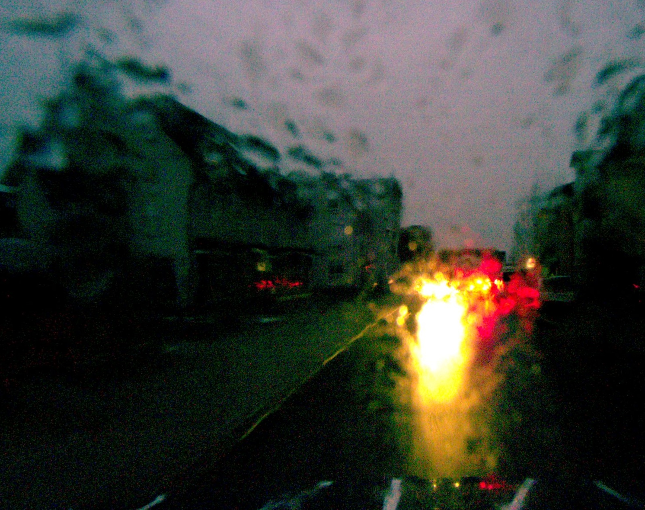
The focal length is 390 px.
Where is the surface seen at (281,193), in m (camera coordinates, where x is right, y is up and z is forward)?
(-2.68, 4.29, 29.17)

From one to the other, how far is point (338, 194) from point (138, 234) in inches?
812

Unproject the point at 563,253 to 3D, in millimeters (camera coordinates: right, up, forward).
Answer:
(18275, 212, 27171)

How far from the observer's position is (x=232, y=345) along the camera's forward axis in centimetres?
1058

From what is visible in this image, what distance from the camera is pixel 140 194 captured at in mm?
22298

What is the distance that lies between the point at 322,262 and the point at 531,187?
22219mm

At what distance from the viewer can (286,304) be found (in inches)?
993

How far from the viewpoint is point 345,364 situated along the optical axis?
786 cm

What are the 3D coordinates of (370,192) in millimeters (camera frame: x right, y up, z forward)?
(5185, 6477, 41494)

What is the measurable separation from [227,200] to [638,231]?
20805 mm

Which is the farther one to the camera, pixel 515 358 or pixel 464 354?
pixel 464 354

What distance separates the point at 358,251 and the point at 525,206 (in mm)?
18566

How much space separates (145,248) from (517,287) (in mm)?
24310

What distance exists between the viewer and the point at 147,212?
22.1 m

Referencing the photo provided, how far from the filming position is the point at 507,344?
9.40 meters

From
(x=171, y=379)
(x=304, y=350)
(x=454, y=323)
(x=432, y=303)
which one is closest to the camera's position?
(x=171, y=379)

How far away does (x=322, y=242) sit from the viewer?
3962 cm

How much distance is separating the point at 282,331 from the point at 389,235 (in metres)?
30.4

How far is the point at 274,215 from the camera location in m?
28.3

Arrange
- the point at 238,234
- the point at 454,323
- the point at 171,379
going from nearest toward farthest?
the point at 171,379 → the point at 454,323 → the point at 238,234

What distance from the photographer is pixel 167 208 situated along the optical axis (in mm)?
21651

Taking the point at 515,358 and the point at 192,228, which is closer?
the point at 515,358

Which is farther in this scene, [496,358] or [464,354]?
[464,354]
